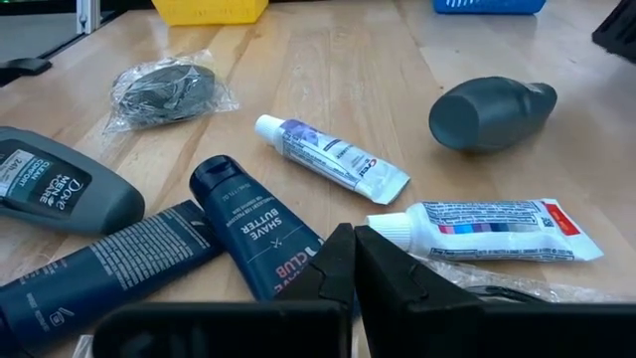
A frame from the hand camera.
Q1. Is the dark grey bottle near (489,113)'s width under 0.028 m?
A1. no

